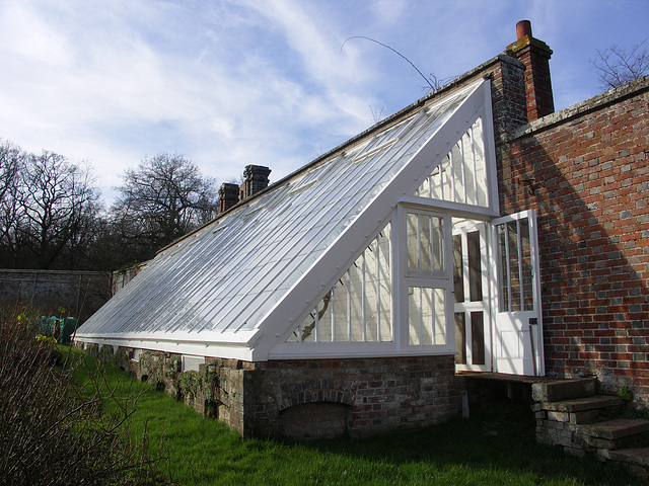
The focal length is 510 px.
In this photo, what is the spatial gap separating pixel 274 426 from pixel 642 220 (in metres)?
4.62

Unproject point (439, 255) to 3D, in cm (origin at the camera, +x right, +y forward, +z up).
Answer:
(161, 716, -18)

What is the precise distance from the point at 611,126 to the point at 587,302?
2.12m

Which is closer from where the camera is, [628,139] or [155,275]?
[628,139]

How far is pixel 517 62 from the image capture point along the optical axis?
7738 mm

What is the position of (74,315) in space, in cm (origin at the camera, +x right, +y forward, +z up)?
(-1425, 2917, -413)

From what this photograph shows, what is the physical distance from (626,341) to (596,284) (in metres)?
0.73

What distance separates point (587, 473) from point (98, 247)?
32273 mm

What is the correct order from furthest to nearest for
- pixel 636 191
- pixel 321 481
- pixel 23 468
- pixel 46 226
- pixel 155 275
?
pixel 46 226, pixel 155 275, pixel 636 191, pixel 321 481, pixel 23 468

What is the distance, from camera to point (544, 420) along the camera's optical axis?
5469mm

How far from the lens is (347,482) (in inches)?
171

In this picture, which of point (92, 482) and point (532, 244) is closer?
point (92, 482)

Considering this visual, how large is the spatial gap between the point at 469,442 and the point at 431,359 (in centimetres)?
113

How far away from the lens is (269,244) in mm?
8344

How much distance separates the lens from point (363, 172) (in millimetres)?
8188

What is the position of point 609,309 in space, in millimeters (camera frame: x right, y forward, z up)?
(3298, 5914, -767)

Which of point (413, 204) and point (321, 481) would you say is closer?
point (321, 481)

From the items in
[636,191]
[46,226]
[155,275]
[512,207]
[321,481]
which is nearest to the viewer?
[321,481]

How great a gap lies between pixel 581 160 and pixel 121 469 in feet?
19.7

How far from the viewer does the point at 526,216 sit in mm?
6742

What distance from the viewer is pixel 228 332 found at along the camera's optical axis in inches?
237

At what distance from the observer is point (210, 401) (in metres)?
6.39

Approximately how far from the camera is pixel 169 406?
734cm
